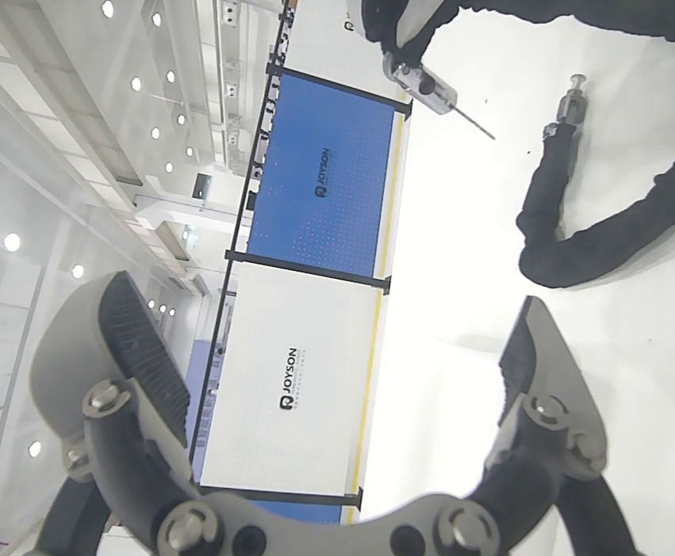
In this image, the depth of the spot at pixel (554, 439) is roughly 3.2 inches.
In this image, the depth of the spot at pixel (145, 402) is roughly 3.1 inches.
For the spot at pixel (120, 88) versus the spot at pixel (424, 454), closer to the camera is the spot at pixel (424, 454).
